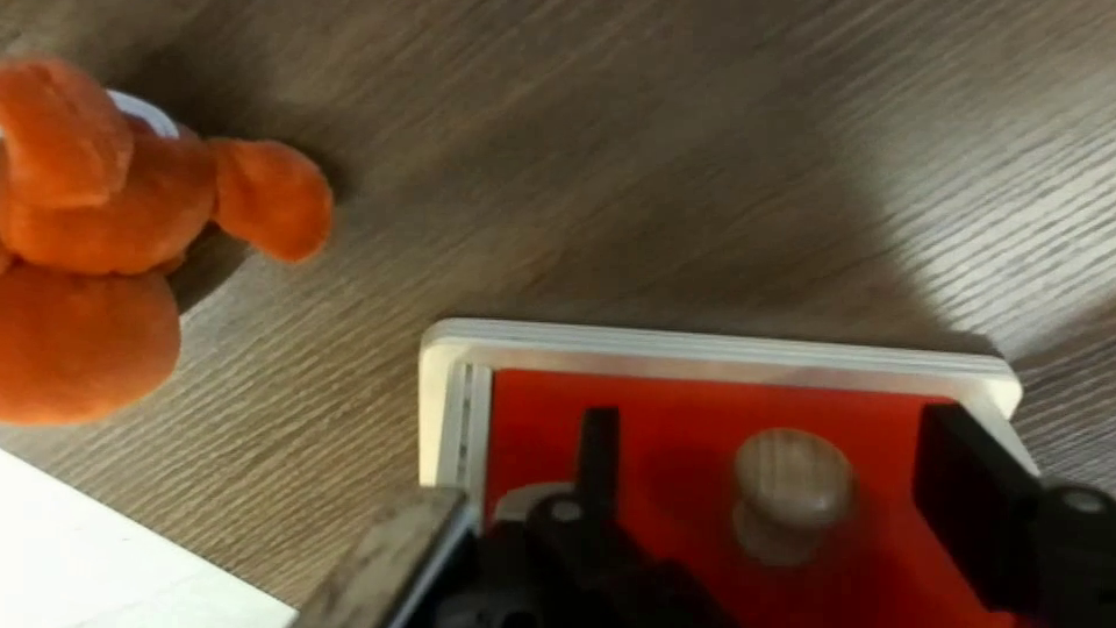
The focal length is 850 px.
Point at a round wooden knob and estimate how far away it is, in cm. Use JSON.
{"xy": [795, 483], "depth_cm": 15.7}
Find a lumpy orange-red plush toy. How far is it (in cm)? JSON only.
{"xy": [66, 245], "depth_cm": 14.4}
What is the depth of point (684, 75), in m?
0.164
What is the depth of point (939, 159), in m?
0.177
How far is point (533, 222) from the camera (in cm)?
18.4
